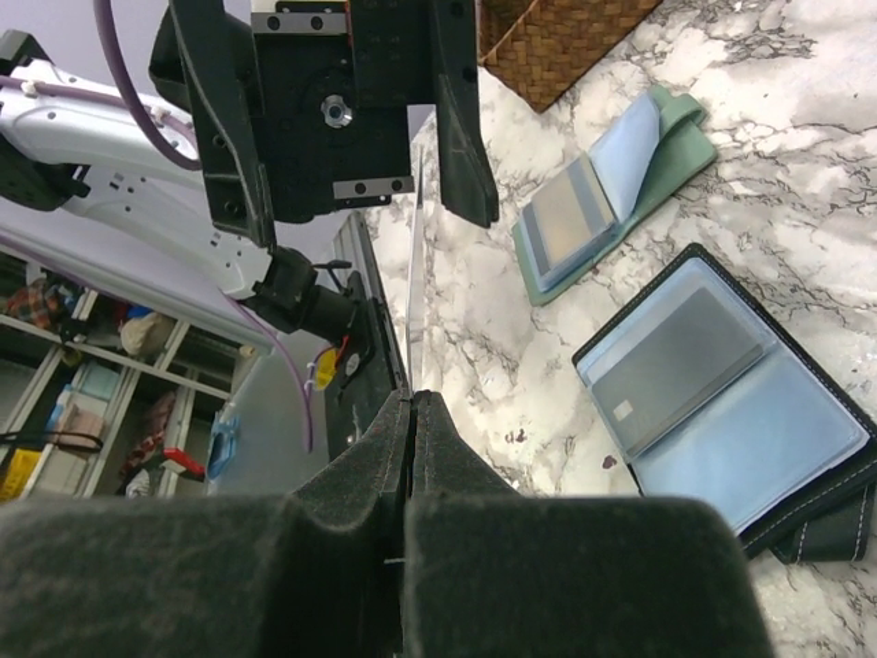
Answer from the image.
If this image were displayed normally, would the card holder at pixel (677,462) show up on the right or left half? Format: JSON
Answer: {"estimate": "right"}
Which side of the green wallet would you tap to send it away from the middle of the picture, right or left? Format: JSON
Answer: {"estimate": "left"}
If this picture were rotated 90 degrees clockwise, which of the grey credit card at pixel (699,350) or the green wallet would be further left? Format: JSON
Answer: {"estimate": "the grey credit card"}
